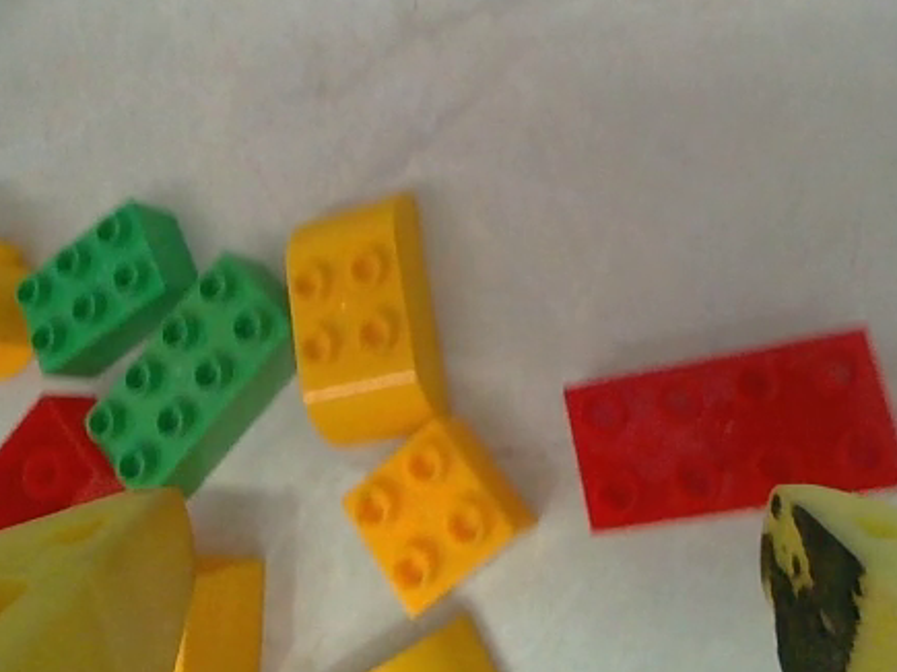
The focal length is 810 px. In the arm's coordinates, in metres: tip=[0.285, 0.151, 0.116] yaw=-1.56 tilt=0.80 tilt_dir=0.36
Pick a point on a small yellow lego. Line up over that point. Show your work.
Small yellow lego: at (436, 510)
Where the gripper would land: (607, 495)
Gap right in the picture ≈ -0.040 m
Gap up in the picture ≈ -0.004 m
Picture right, in the arm's axes = (cos(yaw), sin(yaw)) = (cos(-1.56), sin(-1.56)) = (0.011, -1.000)
Picture up, in the arm's axes = (-sin(yaw), cos(yaw)) = (1.000, 0.011)
Move = gap right × picture right + gap up × picture up = -0.040 × (0.011, -1.000) + (-0.004) × (1.000, 0.011) = (-0.004, 0.040) m
Goal = tip + move = (0.285, 0.151) + (-0.004, 0.040) = (0.281, 0.191) m
Length of the move = √((-0.004)² + 0.040²) = 0.040 m
Lined up already (within 0.02 m)? 0.040 ≥ 0.02, so no
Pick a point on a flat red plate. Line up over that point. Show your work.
Flat red plate: at (735, 425)
Where the gripper would land: (607, 495)
Gap right in the picture ≈ 0.026 m
Gap up in the picture ≈ 0.013 m
Picture right, in the arm's axes = (cos(yaw), sin(yaw)) = (cos(-1.56), sin(-1.56)) = (0.011, -1.000)
Picture up, in the arm's axes = (-sin(yaw), cos(yaw)) = (1.000, 0.011)
Move = gap right × picture right + gap up × picture up = 0.026 × (0.011, -1.000) + 0.013 × (1.000, 0.011) = (0.013, -0.026) m
Goal = tip + move = (0.285, 0.151) + (0.013, -0.026) = (0.298, 0.125) m
Length of the move = √(0.013² + (-0.026)²) = 0.029 m
Lined up already (within 0.02 m)? 0.029 ≥ 0.02, so no
